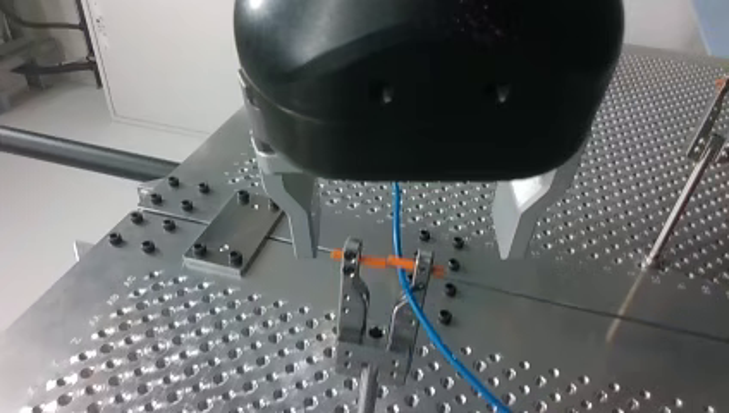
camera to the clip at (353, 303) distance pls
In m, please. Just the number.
0.202

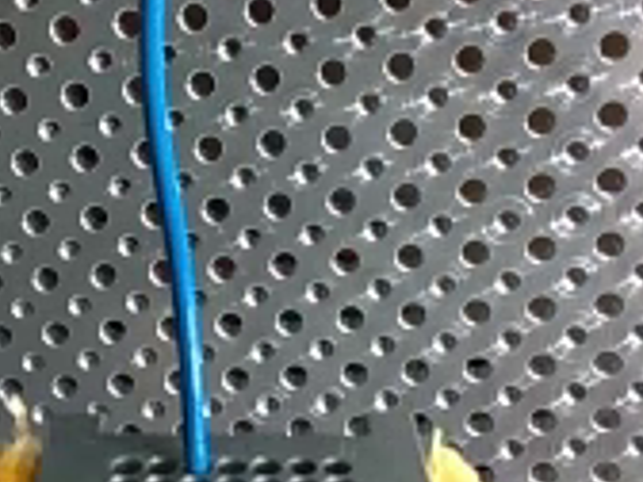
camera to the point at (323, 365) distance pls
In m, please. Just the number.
0.382

